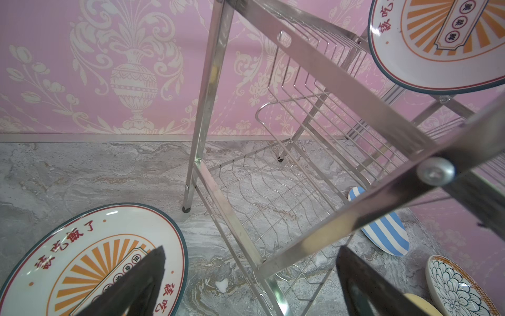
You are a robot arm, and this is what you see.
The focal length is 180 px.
From the end effector fingertips to the dish rack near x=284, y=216 it is 35.6 centimeters.
